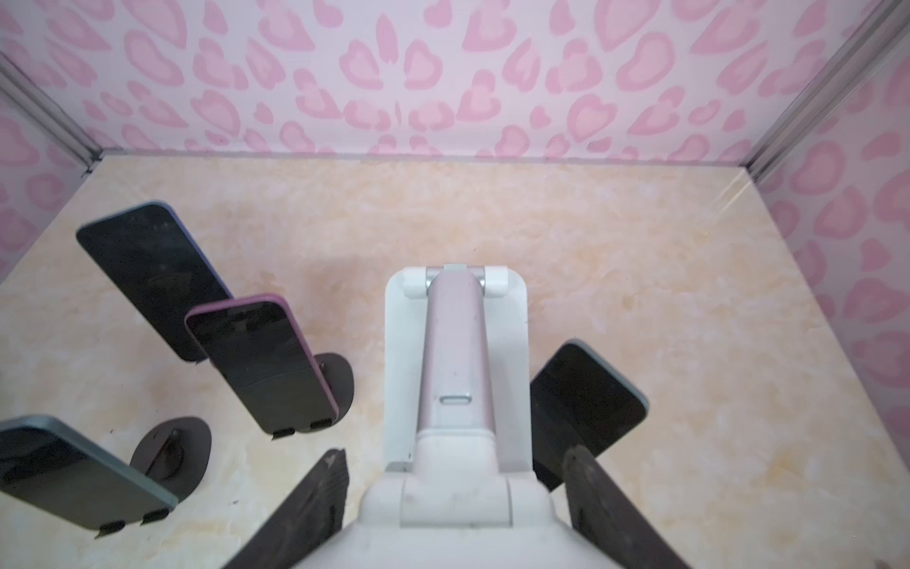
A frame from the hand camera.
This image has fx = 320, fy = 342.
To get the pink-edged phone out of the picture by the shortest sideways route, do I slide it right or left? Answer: Left
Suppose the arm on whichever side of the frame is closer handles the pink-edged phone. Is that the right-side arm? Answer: No
